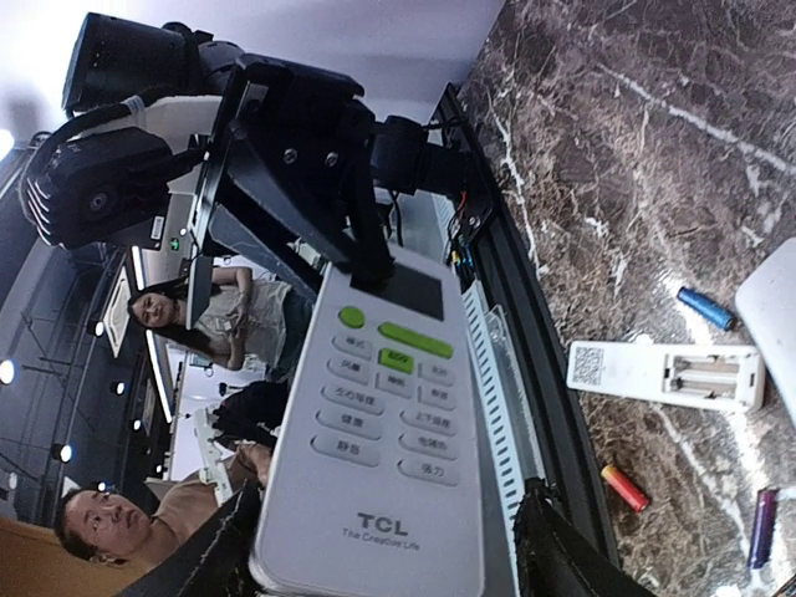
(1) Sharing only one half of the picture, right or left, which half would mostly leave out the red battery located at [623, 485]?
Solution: left
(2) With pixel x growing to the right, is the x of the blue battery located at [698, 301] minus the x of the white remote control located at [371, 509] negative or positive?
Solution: positive
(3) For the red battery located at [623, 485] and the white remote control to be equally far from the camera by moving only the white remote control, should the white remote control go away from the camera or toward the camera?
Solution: away from the camera
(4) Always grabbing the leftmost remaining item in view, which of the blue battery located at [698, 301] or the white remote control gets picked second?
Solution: the blue battery
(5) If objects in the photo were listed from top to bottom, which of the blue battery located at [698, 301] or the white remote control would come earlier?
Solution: the blue battery
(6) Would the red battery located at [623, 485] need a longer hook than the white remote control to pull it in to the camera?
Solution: yes
